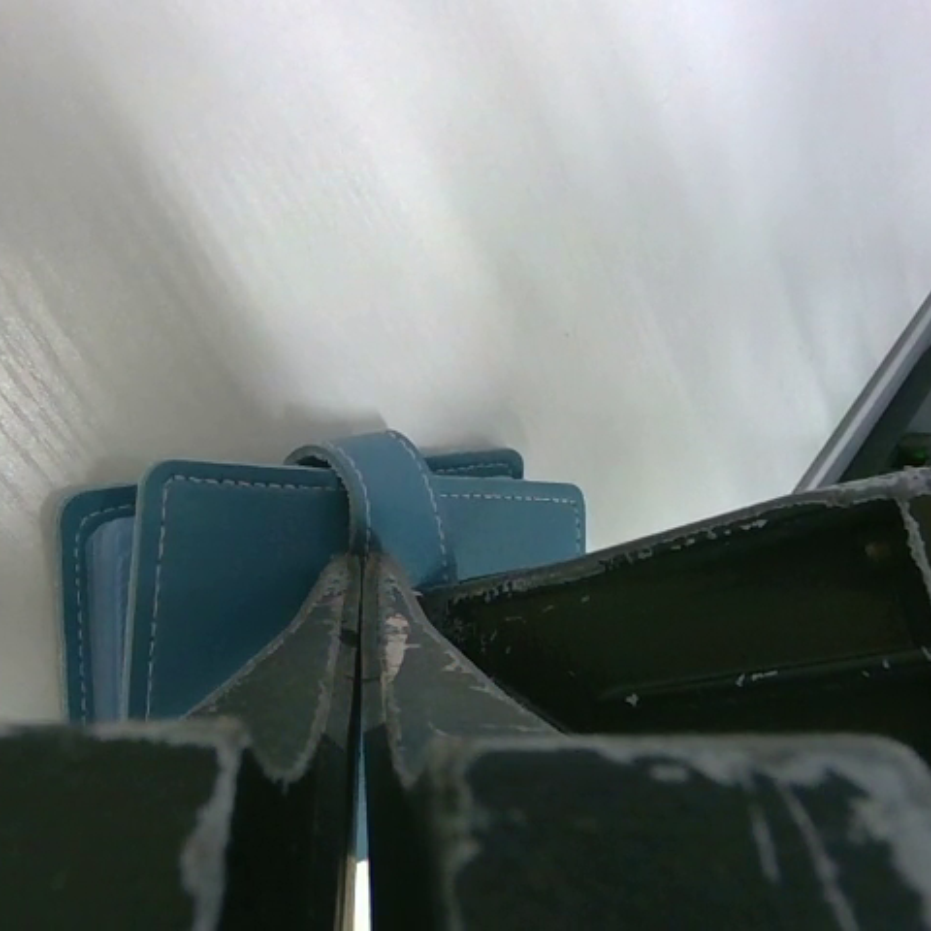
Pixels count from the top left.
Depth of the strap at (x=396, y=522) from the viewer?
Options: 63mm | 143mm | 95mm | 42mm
143mm
